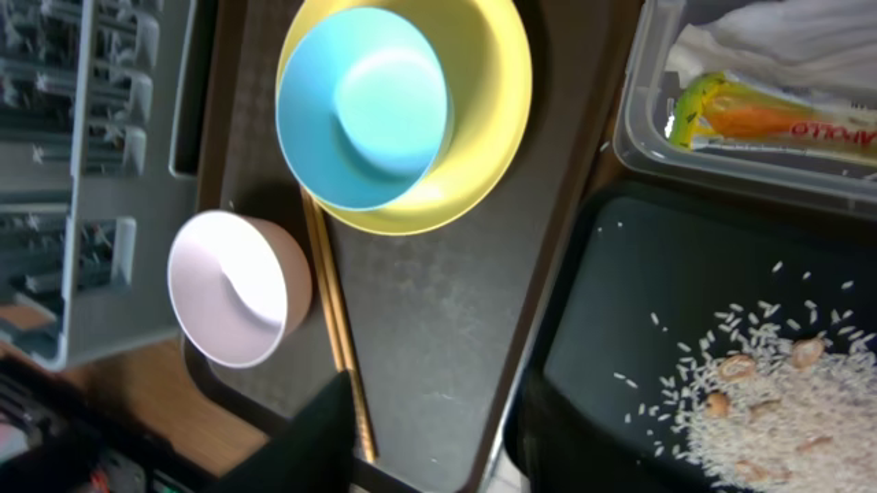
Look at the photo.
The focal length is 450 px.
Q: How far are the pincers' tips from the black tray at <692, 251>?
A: 8.7 in.
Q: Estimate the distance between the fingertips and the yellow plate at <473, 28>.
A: 10.0 in.
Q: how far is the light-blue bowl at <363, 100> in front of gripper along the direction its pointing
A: 10.1 in.
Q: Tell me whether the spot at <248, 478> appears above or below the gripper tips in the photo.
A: Below.
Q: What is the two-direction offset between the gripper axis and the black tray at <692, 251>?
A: 5.8 in to the right and 1.5 in down.
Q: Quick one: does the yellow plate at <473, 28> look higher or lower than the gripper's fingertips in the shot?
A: Higher.
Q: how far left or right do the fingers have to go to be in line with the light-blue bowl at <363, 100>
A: 2.0 in to the left.
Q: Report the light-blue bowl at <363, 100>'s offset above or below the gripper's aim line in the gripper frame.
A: 1.3 in up.
